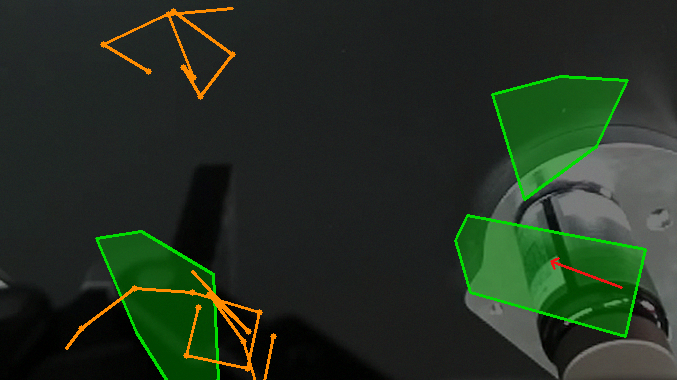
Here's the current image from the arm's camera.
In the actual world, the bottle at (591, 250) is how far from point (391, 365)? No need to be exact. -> The distance is about 8 inches.
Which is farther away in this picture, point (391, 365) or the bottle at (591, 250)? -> My answer is point (391, 365).
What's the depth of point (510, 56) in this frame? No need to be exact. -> Maybe 19 inches.
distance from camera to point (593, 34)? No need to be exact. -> About 18 inches.
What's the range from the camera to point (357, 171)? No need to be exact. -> I'd estimate 20 inches.
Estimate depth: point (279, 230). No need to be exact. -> 22 inches, roughly.
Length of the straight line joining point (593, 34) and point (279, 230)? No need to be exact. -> Roughly 9 inches.
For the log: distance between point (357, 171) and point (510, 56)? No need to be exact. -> The distance is about 5 inches.
